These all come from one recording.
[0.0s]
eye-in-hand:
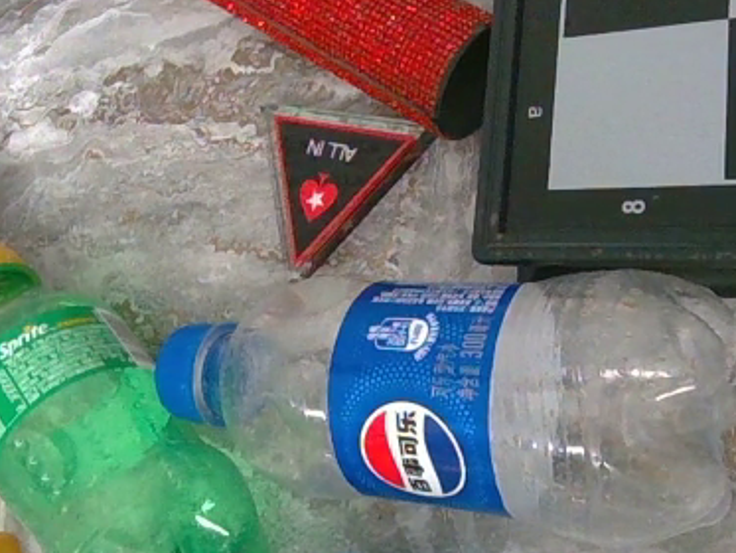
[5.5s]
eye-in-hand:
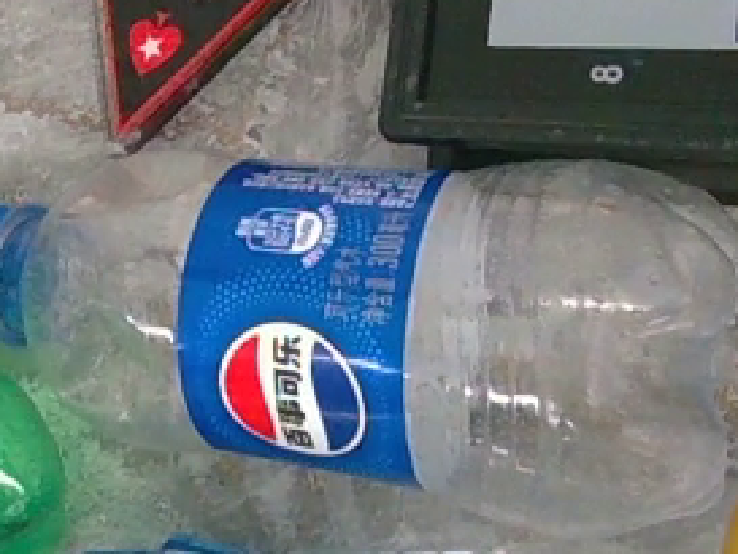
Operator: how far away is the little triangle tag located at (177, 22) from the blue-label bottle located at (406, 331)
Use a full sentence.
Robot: The 3D distance between the blue-label bottle located at (406, 331) and the little triangle tag located at (177, 22) comes to 120 mm.
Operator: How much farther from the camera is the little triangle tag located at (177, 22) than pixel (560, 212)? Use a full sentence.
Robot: Relative to the camera, the little triangle tag located at (177, 22) is deeper than pixel (560, 212) by 81 mm.
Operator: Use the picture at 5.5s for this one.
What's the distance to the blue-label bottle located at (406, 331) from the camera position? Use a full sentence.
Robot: The range from the camera to the blue-label bottle located at (406, 331) is 172 mm.
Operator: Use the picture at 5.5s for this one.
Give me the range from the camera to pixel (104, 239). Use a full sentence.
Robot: The distance between the lens and pixel (104, 239) is 192 mm.
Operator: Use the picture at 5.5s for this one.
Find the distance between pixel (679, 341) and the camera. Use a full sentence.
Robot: The camera is separated from pixel (679, 341) by 165 mm.
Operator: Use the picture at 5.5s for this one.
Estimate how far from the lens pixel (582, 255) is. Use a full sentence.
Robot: Looking through the camera, pixel (582, 255) is about 167 mm away.
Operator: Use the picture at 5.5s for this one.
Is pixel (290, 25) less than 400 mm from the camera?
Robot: yes
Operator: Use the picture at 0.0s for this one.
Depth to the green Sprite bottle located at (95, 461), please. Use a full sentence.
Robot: The distance between the camera and the green Sprite bottle located at (95, 461) comes out to 221 mm.
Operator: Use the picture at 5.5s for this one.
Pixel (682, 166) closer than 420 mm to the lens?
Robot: yes
